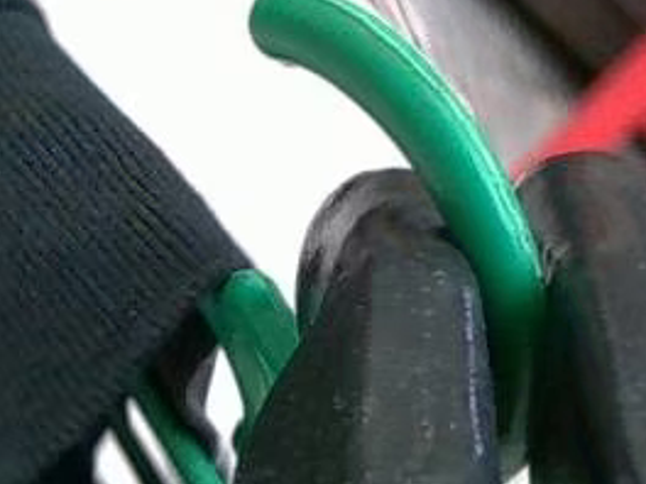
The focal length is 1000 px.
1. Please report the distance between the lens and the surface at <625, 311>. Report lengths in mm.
Approx. 66 mm
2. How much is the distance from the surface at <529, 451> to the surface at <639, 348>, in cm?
Approx. 1.8 cm
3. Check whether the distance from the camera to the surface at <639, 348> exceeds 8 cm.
No
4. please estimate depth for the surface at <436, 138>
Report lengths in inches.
Approx. 3.1 in
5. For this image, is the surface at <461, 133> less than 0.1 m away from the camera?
Yes
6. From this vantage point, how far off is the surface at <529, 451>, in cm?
Approx. 7.7 cm
